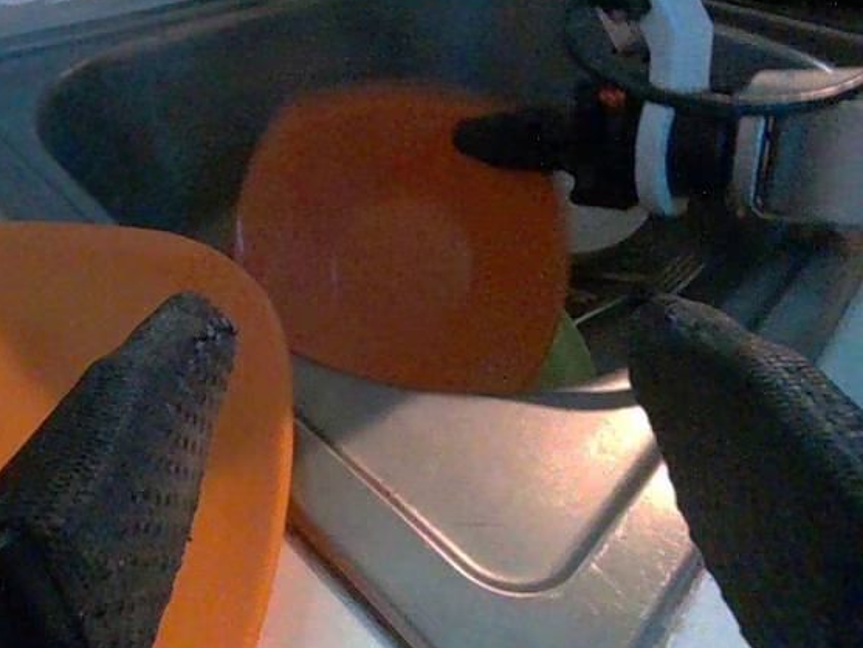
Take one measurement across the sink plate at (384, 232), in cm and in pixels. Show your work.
Real size ≈ 15.0 cm
Endpoints: (237, 212), (567, 259)
Size in pixels = √((567 - 237)² + (259 - 212)²) = 333 px
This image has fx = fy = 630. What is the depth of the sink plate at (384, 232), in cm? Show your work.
Depth = focal length · real size / size in pixels = 630 · 15.0 / 333 = 28.4 cm
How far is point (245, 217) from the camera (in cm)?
29.0
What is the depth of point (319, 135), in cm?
31.9
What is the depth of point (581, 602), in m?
0.146
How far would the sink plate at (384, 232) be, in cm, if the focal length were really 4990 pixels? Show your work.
Depth = focal length · real size / size in pixels = 4990 · 15.0 / 333 = 224.8 cm
